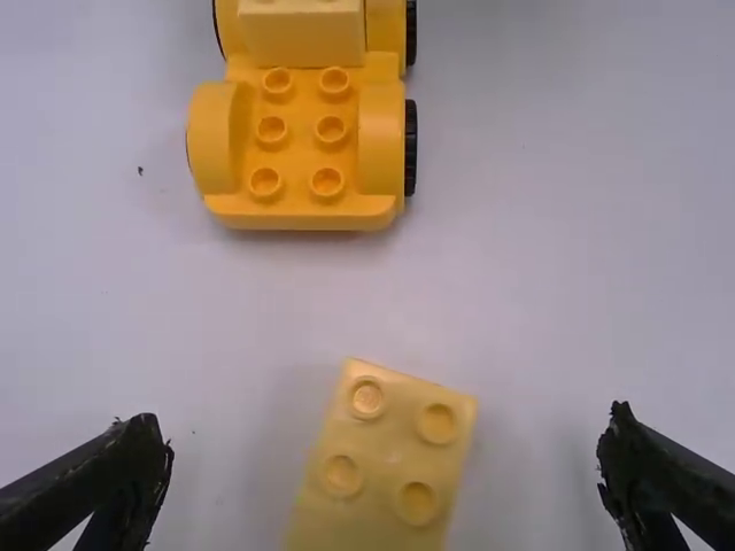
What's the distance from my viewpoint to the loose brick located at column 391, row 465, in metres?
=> 0.096 metres
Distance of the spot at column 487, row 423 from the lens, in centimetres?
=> 11.6 centimetres
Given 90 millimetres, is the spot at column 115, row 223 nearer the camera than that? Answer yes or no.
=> No
